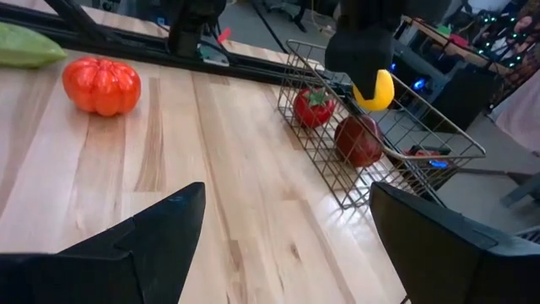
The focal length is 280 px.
Question: To keep clear of the dark red apple, which way should the gripper head, left or right, from the camera's view?
Answer: left

Question: Between the dark red apple and the image centre, which has the smaller pixel x-coordinate, the object or the centre?
Answer: the centre

